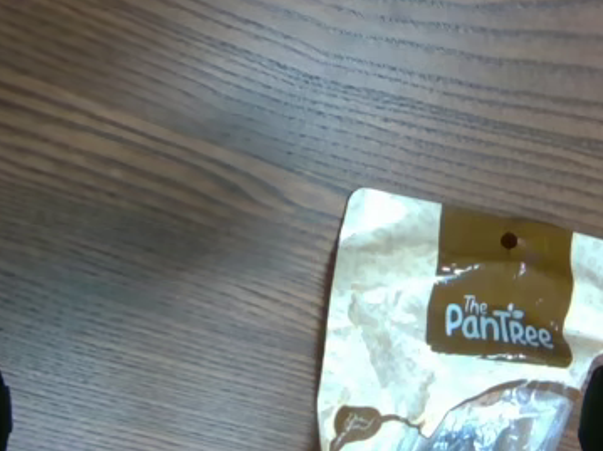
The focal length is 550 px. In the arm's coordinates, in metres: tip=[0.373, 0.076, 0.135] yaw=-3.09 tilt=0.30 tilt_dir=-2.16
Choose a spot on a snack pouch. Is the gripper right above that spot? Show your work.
Snack pouch: at (479, 300)
Where the gripper would land: (221, 213)
Gap right in the image ≈ 0.121 m
Gap up in the image ≈ -0.045 m
Image right, in the arm's axes = (cos(yaw), sin(yaw)) = (cos(-3.09), sin(-3.09)) = (-0.999, -0.052)
Image up, in the arm's axes = (-sin(yaw), cos(yaw)) = (0.052, -0.999)
Move = gap right × image right + gap up × image up = 0.121 × (-0.999, -0.052) + (-0.045) × (0.052, -0.999) = (-0.123, 0.039) m
New position = tip + move = (0.373, 0.076) + (-0.123, 0.039) = (0.250, 0.115) m
Length of the move = √((-0.123)² + 0.039²) = 0.129 m
Lined up (within 0.02 m)? 0.129 ≥ 0.02, so no
